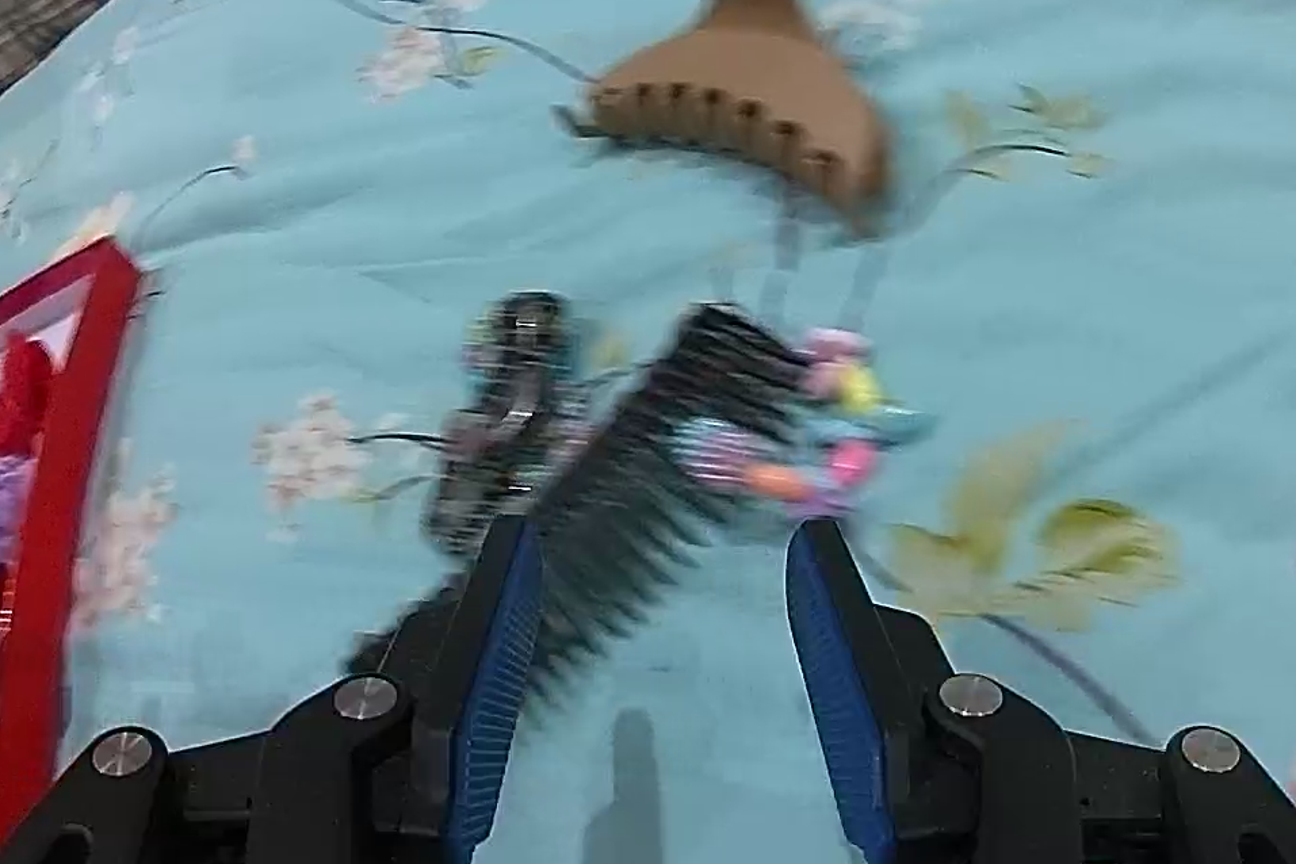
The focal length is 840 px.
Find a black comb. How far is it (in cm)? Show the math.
Location: (623, 516)
Edges: (578, 452), (693, 545)
Size in pixels = √((693 − 578)² + (545 − 452)²) = 148 px
Physical size ≈ 3.5 cm
Depth = focal length × physical size / size in pixels = 840 × 3.5 / 148 = 19.9 cm
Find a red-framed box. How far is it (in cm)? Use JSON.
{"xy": [81, 314], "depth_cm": 29.0}
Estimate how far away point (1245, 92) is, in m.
0.176
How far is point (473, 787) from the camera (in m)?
0.071
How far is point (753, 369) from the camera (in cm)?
18.7
